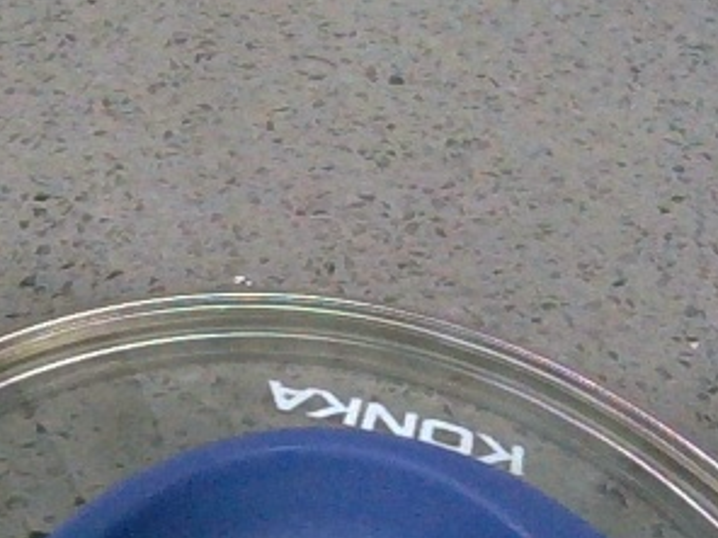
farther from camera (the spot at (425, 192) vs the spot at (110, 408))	spot at (425, 192)
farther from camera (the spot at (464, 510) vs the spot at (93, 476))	spot at (93, 476)
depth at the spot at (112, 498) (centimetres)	7.0
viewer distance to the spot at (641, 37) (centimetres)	23.5
